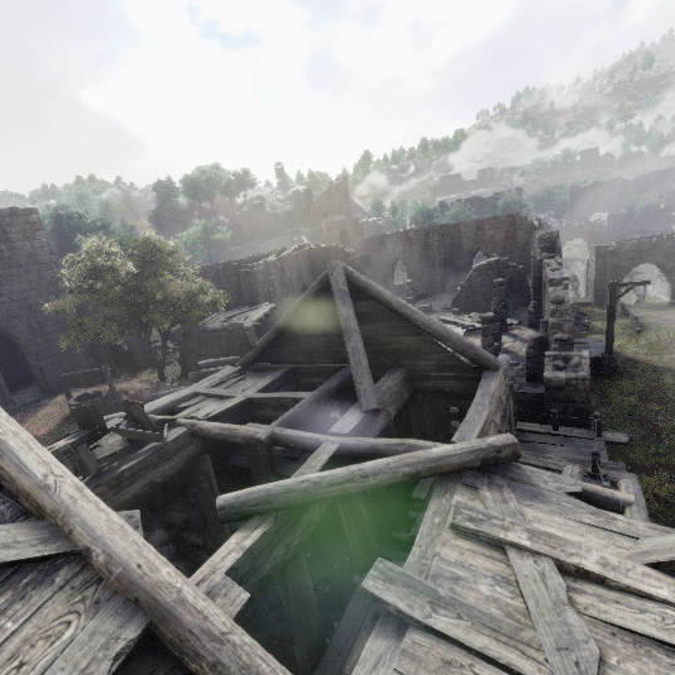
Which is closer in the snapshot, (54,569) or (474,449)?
(54,569)

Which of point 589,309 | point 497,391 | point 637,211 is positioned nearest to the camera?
point 497,391

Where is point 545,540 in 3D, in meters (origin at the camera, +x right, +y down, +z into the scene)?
(2.58, 2.54, 4.99)

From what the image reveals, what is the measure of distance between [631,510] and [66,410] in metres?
20.6

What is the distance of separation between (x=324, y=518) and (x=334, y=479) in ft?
21.2

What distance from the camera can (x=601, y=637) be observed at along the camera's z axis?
3.96 metres

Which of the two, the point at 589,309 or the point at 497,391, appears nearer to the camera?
the point at 497,391

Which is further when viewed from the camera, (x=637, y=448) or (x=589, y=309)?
(x=589, y=309)

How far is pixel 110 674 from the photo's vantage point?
9.01ft

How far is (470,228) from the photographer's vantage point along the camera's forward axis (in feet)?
136

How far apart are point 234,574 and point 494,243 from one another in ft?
136

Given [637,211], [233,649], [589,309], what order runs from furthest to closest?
[637,211] → [589,309] → [233,649]

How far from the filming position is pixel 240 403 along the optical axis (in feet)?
36.6

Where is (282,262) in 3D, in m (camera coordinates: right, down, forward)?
(-4.66, -6.17, 34.09)

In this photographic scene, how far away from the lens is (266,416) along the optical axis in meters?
11.3

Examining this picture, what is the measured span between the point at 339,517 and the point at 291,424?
3.78 metres

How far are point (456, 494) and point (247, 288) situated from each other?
26.3 meters

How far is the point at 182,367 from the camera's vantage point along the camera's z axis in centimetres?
2183

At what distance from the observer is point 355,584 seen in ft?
27.0

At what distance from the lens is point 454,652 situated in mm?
3713

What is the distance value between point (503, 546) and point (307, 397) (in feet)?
20.3

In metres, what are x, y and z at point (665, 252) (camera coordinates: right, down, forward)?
(27.37, -6.98, 35.60)

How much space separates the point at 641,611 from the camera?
4.20 metres
